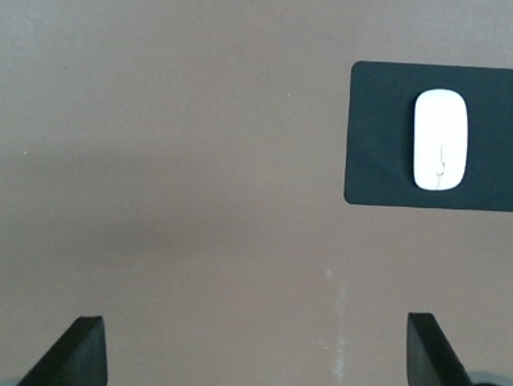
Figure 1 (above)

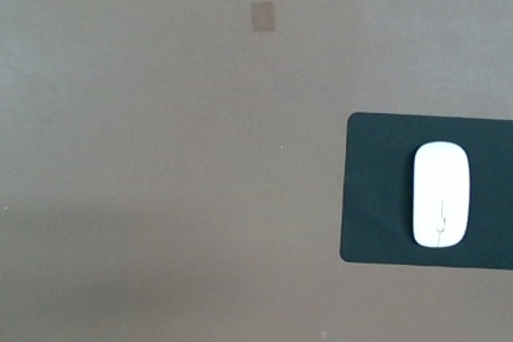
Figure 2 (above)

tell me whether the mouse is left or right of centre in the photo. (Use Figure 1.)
right
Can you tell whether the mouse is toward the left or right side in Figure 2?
right
